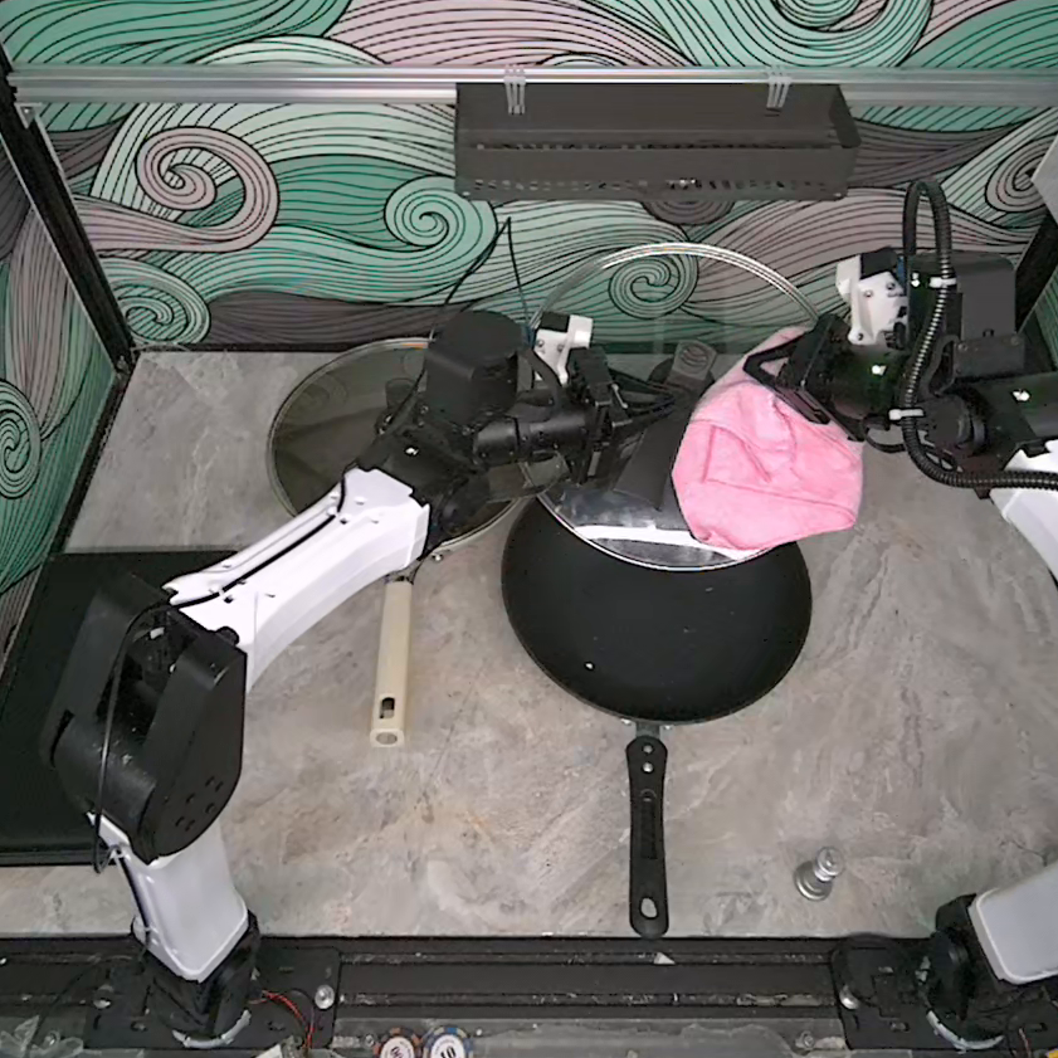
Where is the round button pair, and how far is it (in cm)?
(400, 1057), 72.1 cm
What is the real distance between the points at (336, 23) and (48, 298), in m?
0.485
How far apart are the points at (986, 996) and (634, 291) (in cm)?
83.3
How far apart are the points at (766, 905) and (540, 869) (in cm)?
19.9
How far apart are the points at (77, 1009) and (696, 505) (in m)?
0.657
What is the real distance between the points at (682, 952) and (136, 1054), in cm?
44.7
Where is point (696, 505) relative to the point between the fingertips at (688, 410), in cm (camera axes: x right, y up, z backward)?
1.0, -8.0, -2.0
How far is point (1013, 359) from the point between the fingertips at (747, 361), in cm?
23.0
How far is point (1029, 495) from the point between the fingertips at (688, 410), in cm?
27.7
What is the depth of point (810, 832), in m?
0.837
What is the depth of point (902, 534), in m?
1.054
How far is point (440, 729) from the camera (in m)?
0.904
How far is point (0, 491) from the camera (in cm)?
99.7
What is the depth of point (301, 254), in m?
1.187
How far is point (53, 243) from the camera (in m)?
1.106
